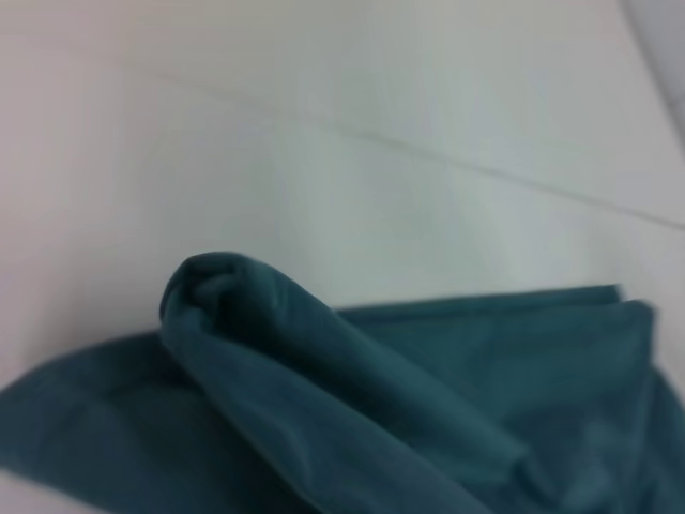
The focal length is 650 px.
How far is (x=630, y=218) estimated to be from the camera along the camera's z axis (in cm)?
69.8

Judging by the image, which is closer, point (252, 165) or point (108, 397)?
point (108, 397)

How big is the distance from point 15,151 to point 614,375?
0.455 m

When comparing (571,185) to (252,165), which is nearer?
(252,165)

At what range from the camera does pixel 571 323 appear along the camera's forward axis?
518 millimetres

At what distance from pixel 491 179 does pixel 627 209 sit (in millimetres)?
240

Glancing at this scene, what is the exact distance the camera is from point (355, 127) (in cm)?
45.6

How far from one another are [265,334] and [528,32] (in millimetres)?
572

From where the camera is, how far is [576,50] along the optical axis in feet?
2.705

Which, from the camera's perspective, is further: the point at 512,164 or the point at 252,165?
the point at 512,164

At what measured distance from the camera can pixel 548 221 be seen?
1.895ft

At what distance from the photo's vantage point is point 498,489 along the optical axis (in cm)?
39.0

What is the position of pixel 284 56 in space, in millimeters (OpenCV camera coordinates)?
(-34, -137, 440)

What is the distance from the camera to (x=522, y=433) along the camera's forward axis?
420 mm

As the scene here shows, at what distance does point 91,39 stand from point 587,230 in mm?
465

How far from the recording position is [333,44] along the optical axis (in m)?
0.484

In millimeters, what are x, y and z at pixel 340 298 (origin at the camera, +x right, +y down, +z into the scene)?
(3, 22, 374)
